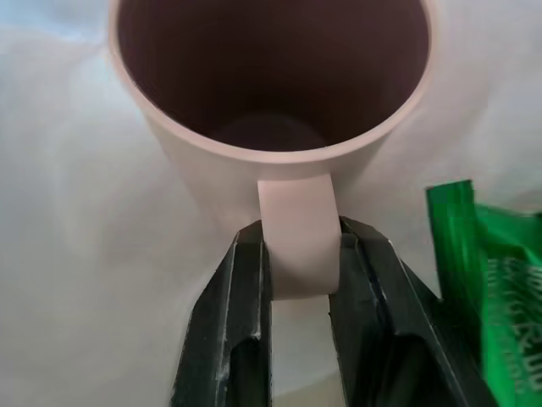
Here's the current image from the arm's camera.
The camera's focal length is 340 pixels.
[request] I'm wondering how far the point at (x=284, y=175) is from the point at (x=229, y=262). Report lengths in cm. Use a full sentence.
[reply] The point at (x=229, y=262) and the point at (x=284, y=175) sit about 2.1 cm from each other.
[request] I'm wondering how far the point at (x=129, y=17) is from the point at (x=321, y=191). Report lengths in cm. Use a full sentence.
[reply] The point at (x=321, y=191) and the point at (x=129, y=17) sit about 5.6 cm from each other.
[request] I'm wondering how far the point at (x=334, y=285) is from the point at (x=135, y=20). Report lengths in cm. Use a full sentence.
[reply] The point at (x=135, y=20) and the point at (x=334, y=285) sit about 7.3 cm from each other.
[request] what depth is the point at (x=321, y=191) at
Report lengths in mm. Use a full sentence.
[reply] The distance from the camera to the point at (x=321, y=191) is 74 mm.
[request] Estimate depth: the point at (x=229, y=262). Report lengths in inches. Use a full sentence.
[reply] From the viewpoint of this photo, the point at (x=229, y=262) is 2.7 in away.
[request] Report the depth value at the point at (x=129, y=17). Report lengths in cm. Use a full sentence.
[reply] The point at (x=129, y=17) sits 7.0 cm from the camera.
